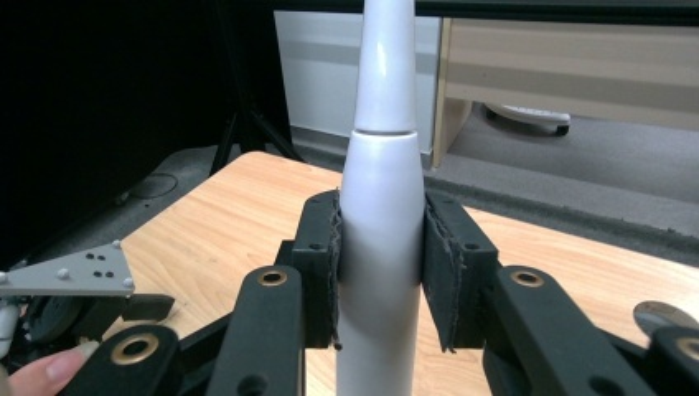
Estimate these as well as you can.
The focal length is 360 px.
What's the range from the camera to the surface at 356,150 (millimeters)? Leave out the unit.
89

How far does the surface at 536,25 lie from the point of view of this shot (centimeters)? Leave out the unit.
106.0

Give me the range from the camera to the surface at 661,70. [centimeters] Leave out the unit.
98.3

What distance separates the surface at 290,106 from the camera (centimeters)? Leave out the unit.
169.0

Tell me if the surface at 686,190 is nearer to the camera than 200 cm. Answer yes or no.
Yes

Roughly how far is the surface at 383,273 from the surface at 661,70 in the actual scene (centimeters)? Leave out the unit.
129.2

